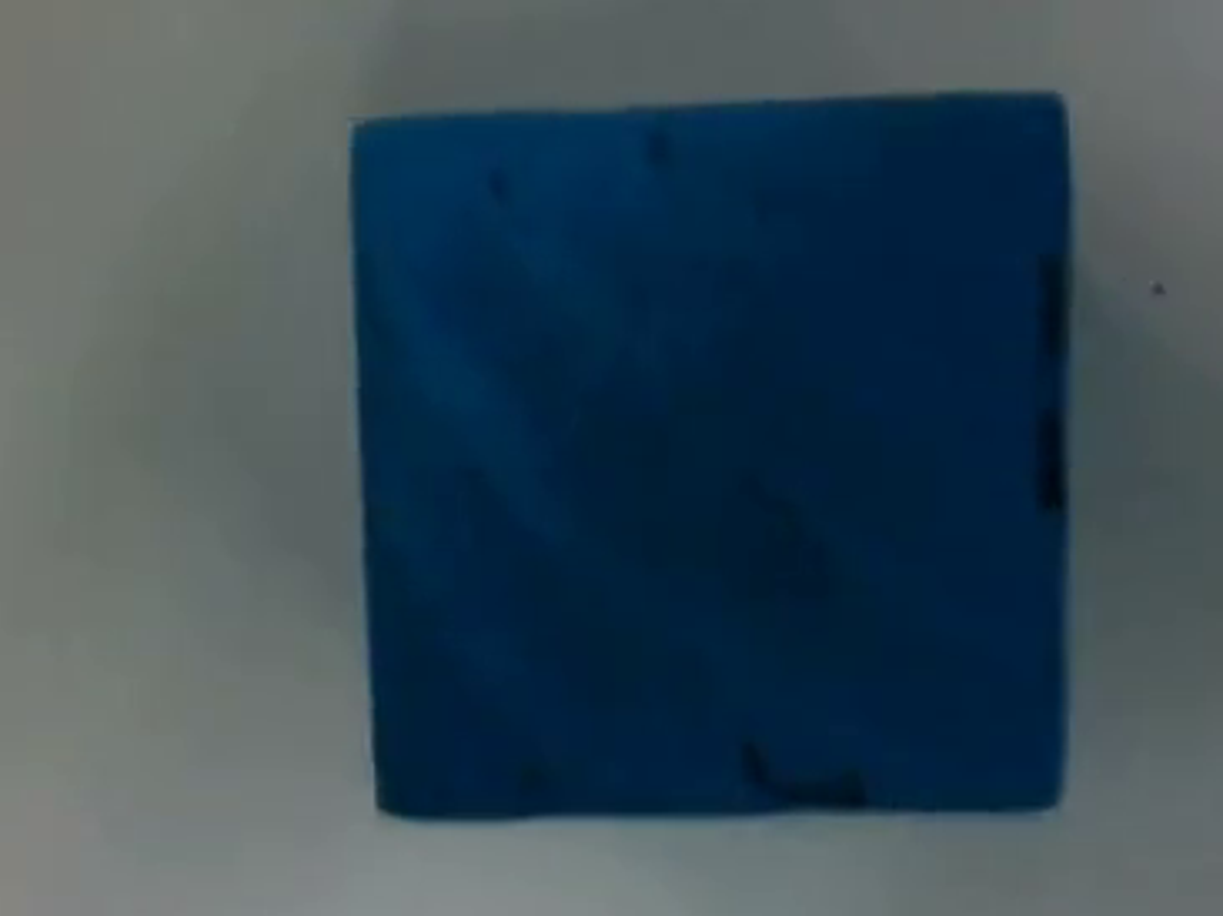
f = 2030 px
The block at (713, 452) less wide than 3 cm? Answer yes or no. No.
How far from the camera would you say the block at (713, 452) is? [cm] Close to 14.5 cm.
